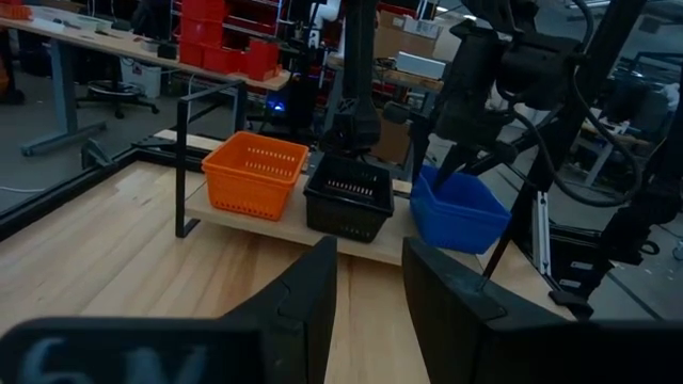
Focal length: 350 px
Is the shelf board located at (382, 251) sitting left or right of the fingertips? right
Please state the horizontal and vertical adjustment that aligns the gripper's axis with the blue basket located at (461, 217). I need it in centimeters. 13.7 cm right; 11.9 cm down
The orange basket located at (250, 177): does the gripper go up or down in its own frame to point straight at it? down
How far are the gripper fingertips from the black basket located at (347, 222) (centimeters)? 33.0 cm
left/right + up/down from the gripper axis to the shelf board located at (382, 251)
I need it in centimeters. 3.9 cm right; 16.8 cm down
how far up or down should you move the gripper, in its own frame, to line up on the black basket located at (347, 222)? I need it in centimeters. 12.7 cm down
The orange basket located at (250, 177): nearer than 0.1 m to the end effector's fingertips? nope
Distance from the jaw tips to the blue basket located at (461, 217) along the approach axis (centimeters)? 30.2 cm
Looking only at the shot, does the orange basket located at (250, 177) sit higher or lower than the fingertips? higher
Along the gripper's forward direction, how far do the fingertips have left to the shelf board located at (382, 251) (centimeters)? 30.4 cm
